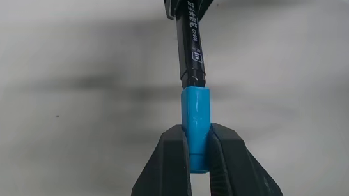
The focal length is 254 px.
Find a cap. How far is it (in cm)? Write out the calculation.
Location: (195, 125)
Edges: (196, 87), (196, 172)
Apparent size = 172 - 87 = 85 px
Actual size ≈ 3.3 cm
Depth = focal length × actual size / apparent size = 254 × 3.3 / 85 = 9.9 cm
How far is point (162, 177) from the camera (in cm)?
6.6
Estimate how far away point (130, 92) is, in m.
0.200
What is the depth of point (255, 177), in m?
0.067
